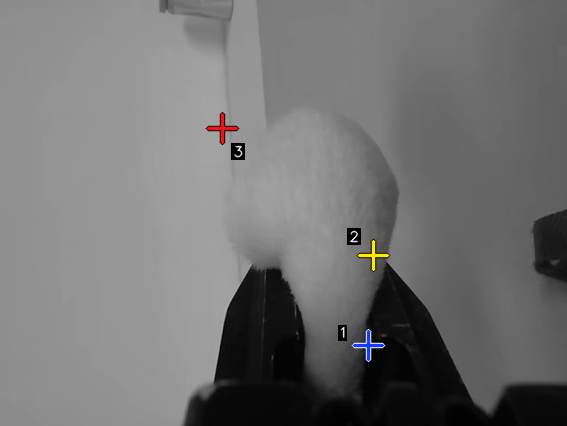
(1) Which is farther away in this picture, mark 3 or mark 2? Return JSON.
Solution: {"answer": "mark 3"}
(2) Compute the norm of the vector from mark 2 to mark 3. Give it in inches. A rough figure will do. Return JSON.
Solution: {"answer_in": 23}
